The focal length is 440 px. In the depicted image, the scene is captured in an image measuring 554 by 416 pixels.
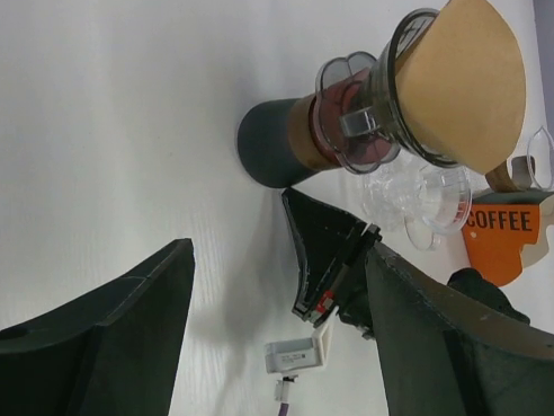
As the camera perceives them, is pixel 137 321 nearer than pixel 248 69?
Yes

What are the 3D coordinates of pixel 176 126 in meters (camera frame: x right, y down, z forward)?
(-0.093, -0.075, 0.403)

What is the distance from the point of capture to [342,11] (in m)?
0.531

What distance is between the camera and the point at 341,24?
0.529 m

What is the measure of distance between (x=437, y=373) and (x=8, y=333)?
0.077 meters

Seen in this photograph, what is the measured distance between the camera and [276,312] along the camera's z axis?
1.489ft

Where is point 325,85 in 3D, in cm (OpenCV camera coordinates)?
(3.7, -9.3, 33.3)

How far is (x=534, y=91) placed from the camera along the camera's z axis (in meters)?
0.797

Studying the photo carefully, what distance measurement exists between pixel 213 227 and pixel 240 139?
3.57 inches

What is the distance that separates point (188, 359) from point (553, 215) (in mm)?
471

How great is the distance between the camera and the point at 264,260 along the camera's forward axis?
44.8 cm

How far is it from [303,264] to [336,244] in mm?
36

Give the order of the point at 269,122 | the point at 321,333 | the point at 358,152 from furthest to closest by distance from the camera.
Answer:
the point at 269,122, the point at 321,333, the point at 358,152

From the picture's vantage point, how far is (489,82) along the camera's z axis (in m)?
0.269

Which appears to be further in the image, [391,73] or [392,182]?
[392,182]

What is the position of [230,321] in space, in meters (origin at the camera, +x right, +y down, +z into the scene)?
(-0.045, 0.109, 0.424)

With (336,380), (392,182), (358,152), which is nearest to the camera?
(358,152)

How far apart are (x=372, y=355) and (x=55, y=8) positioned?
1.576 feet

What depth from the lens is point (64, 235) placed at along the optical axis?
34.5 cm

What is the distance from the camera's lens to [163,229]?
0.391 m

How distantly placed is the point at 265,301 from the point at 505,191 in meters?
0.336

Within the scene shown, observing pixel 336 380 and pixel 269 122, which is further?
pixel 336 380

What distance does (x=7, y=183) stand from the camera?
32.5 cm
